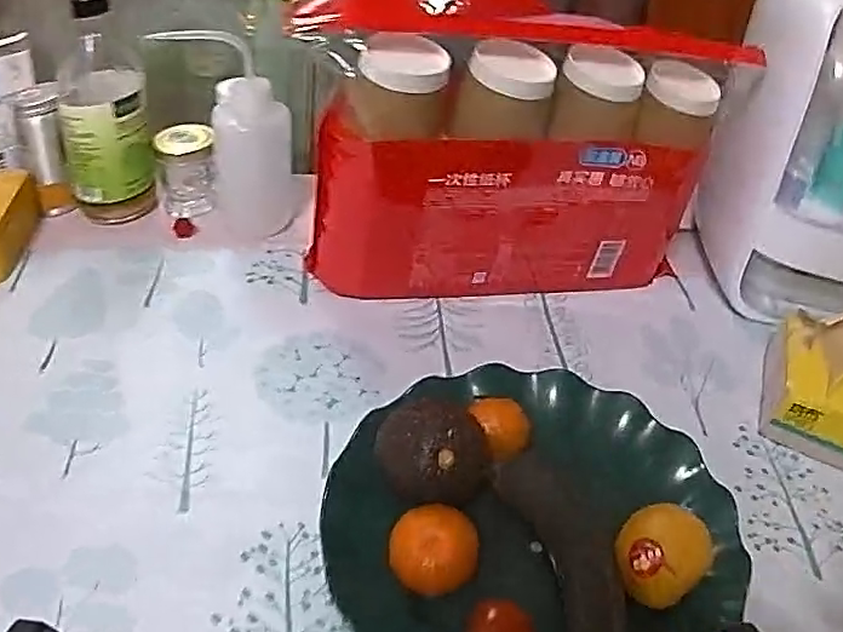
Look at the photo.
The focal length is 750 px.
**If this image had been mistakenly mirrored left-to-right, on which side of the dark avocado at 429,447 would the small yellow fruit at 665,551 appear, right or left?**
Left

**If a gripper meant to grasp the rightmost of the small orange fruit at 436,546 or the small yellow fruit at 665,551 in the image slipped onto the other one, which did it end up grasping?**
The small orange fruit

**If someone viewed this photo upside down, would the small orange fruit at 436,546 look higher than the dark avocado to them?**
Yes

**If this picture were rotated 90 degrees counterclockwise, which of the dark avocado or the small yellow fruit at 665,551 would be further left?**
The dark avocado

